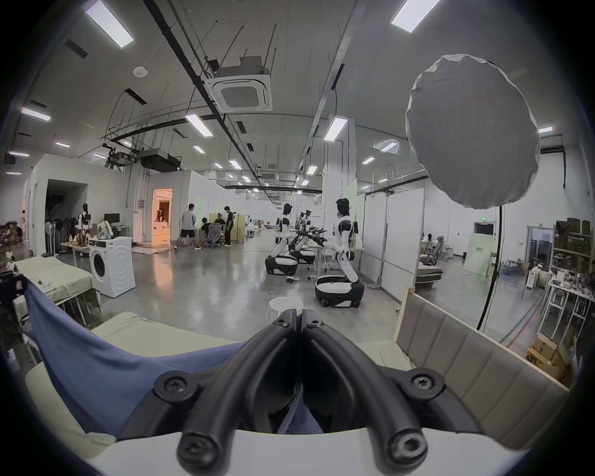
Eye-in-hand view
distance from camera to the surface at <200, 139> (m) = 6.52
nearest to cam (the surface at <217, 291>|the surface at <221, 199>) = surface at <217, 291>
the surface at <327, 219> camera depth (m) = 5.99
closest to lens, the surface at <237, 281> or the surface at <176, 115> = surface at <237, 281>
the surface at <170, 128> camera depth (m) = 5.41
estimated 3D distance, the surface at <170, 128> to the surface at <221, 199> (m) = 4.23
